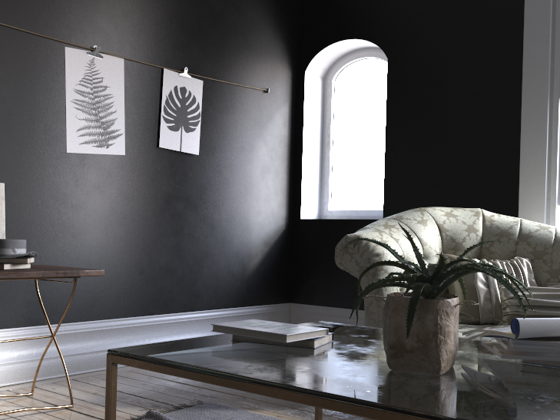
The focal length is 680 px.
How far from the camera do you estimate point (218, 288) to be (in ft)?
17.6

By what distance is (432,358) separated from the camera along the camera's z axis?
5.61ft

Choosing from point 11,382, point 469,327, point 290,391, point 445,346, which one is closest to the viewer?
point 290,391

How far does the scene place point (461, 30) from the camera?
17.2 feet

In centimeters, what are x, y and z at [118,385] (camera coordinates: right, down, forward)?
(-96, 104, 397)

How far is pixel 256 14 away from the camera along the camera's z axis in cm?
574

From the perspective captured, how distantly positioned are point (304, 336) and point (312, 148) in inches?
168

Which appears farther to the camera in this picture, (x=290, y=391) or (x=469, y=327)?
(x=469, y=327)

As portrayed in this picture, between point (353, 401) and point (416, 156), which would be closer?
point (353, 401)

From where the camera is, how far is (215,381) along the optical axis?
1.67 metres

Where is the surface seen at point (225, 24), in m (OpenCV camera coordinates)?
(-0.43, -1.46, 5.44)

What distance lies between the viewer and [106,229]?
14.8 feet

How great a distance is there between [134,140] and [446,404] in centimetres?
366

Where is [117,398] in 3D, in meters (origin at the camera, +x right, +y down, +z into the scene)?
(-0.89, 1.03, 3.67)

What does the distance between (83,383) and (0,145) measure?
58.3 inches

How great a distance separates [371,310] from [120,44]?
8.08 feet

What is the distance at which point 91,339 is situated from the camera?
4366 millimetres

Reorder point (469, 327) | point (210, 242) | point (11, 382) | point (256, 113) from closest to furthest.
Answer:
point (469, 327) → point (11, 382) → point (210, 242) → point (256, 113)

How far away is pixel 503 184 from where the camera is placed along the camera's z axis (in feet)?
16.3

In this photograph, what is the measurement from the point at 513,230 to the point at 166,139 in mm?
2439

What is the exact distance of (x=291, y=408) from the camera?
11.8 ft

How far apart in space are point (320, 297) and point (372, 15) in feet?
7.90
